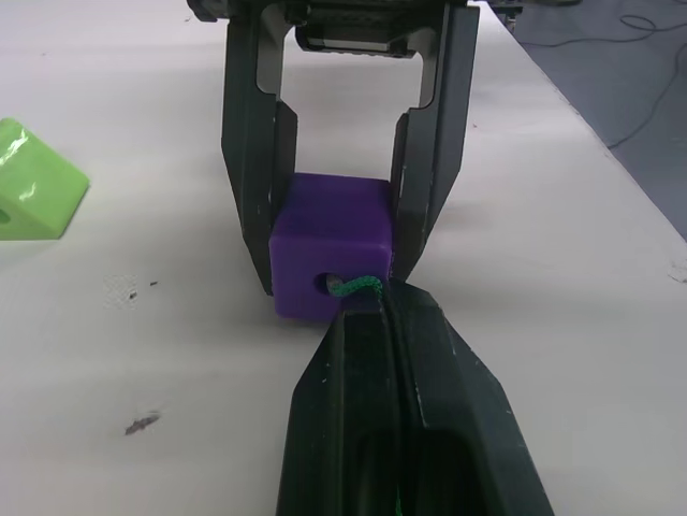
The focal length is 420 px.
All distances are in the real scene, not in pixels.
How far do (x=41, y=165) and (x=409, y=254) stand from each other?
0.125 m

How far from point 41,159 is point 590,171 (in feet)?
0.651

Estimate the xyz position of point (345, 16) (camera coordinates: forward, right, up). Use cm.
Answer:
(11.2, 0.0, 6.4)

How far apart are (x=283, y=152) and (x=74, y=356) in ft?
0.249

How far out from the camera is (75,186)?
149 mm

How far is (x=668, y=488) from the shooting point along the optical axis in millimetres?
87

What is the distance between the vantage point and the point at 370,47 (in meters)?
0.124

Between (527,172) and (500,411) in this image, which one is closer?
(500,411)

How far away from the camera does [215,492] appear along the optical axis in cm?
8.7

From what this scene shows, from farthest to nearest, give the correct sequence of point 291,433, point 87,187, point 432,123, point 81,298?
point 87,187, point 81,298, point 432,123, point 291,433

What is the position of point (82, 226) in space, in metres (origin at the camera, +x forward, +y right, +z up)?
(0.142, -0.089, 0.010)

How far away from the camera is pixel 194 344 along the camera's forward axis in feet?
0.362

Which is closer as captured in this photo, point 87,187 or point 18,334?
point 18,334

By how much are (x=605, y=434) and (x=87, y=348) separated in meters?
0.129

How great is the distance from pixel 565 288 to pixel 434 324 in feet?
0.227

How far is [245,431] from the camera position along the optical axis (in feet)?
0.313

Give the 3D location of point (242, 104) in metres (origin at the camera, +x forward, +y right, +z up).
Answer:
(0.100, -0.024, 0.036)

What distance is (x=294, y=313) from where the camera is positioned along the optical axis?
106mm

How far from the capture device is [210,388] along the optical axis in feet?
0.335

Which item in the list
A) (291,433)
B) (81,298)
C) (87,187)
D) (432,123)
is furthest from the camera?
(87,187)

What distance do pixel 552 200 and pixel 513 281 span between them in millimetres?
45

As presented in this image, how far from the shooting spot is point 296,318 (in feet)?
0.351

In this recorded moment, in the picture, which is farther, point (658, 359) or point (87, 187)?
point (87, 187)
